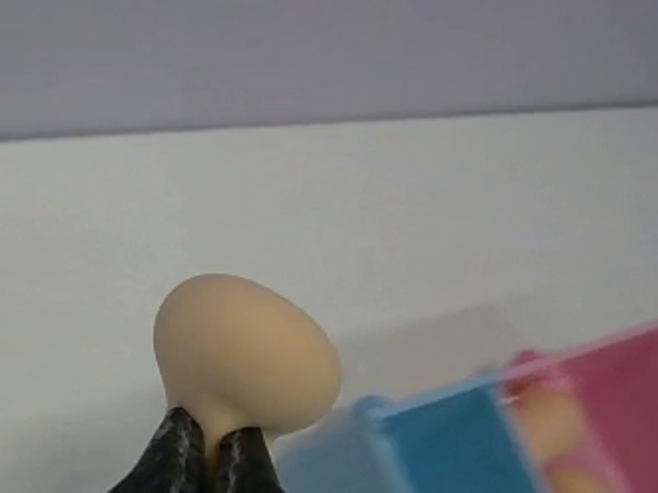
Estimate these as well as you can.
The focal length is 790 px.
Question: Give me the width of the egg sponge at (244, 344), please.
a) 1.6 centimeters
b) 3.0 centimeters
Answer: b

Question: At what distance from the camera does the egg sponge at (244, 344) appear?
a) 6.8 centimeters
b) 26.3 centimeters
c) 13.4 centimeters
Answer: c

